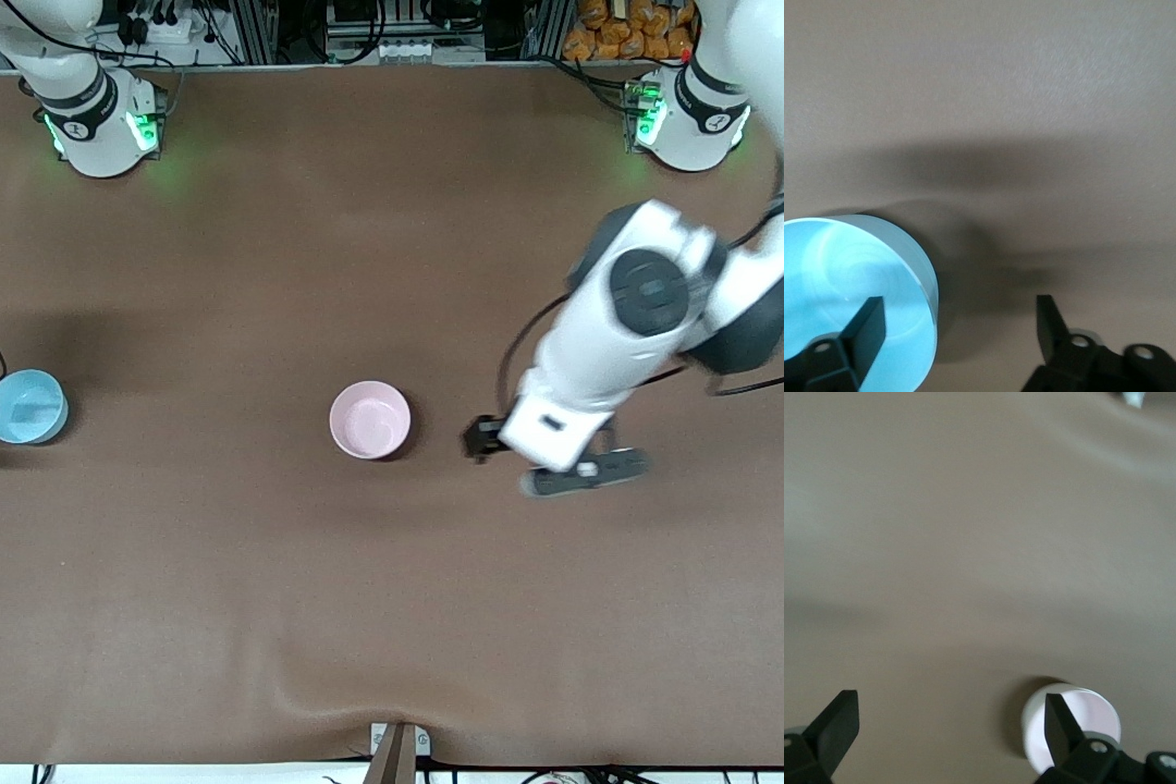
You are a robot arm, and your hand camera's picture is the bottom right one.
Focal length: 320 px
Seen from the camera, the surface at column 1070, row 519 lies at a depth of three hundred ninety-seven millimetres.
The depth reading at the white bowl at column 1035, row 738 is three hundred sixty-six millimetres.
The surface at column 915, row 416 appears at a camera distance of three hundred fifty-seven millimetres.
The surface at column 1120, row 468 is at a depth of four hundred one millimetres.
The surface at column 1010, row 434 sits three hundred seventy-six millimetres from the camera.
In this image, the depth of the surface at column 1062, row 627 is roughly four hundred eight millimetres.
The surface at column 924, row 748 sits three hundred ninety-four millimetres from the camera.
